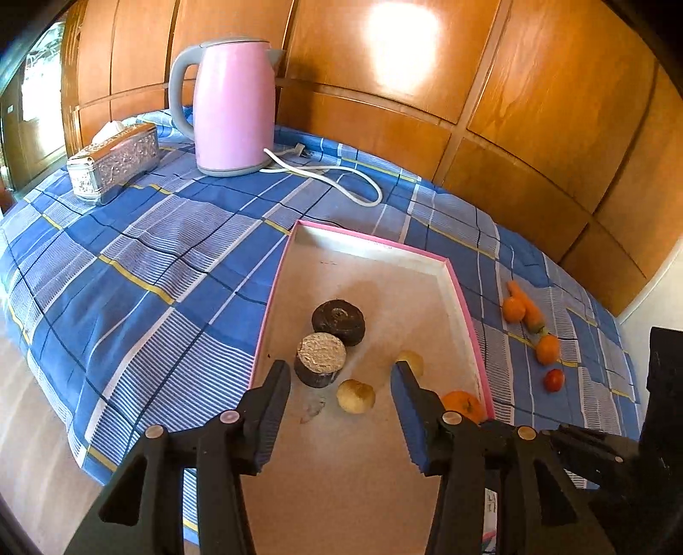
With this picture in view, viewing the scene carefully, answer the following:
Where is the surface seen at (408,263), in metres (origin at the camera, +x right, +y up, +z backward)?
(0.082, 0.040, -0.300)

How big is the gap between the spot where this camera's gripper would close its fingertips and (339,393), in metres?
0.054

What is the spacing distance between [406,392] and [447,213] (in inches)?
16.86

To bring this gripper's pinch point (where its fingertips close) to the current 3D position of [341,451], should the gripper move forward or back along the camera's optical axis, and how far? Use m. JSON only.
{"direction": "forward", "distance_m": 0.031}

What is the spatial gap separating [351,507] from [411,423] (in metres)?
0.111

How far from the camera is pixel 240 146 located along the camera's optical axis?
1.134ft

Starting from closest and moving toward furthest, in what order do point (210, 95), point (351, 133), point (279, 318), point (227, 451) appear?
point (227, 451) < point (279, 318) < point (210, 95) < point (351, 133)

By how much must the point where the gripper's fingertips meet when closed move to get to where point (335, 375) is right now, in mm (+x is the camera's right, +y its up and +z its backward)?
(-2, -20, -49)

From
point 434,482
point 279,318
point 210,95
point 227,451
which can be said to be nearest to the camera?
point 227,451

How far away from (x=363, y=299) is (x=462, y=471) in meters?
0.212

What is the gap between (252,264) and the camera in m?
0.260

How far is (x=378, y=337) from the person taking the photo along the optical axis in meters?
0.233

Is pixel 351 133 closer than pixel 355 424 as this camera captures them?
No

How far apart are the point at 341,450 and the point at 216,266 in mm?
206

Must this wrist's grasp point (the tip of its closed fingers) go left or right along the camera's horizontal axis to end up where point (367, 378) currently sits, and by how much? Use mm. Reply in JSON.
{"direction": "right", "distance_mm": 23}

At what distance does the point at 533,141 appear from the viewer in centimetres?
33.8

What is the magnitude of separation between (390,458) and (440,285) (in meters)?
0.206

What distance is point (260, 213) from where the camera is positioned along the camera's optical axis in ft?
1.039

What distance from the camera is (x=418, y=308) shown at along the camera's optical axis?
26.8cm

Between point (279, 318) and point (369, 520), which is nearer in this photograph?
point (369, 520)

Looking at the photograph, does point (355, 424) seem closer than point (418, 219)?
Yes

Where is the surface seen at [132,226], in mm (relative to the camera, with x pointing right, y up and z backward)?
(-277, 95, -261)

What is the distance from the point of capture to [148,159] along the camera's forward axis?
0.346m

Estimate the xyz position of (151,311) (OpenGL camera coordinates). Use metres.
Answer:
(-0.169, -0.013, -0.192)

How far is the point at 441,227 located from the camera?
1.321ft

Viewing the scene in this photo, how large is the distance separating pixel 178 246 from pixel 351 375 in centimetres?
23.0

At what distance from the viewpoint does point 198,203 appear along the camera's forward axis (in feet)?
1.025
